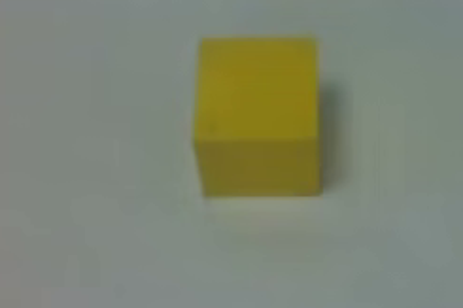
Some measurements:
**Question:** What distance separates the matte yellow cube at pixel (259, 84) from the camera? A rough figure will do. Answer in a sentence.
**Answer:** The range from the camera to the matte yellow cube at pixel (259, 84) is 36 centimetres.

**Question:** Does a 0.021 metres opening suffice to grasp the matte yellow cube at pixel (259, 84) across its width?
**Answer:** no

